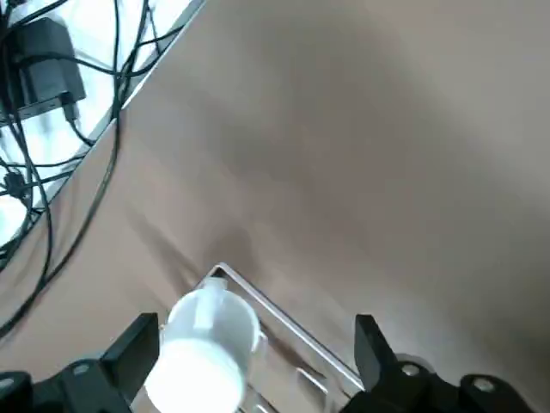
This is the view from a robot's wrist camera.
Input: What's the depth of the white cup at (204,349) in this frame? Answer in a sentence.
Output: In camera coordinates, the white cup at (204,349) has a depth of 0.211m.
Input: Find the distance between the spot at pixel (174,171) and the camera. Answer in a sentence.
Output: The estimated depth of the spot at pixel (174,171) from the camera is 0.379m.
Input: Check whether the distance from the camera to the spot at pixel (254,88) is below 0.14m.
Output: no
Input: Report the depth value at the spot at pixel (476,45). Answer in a sentence.
Output: In this image, the depth of the spot at pixel (476,45) is roughly 0.317m.
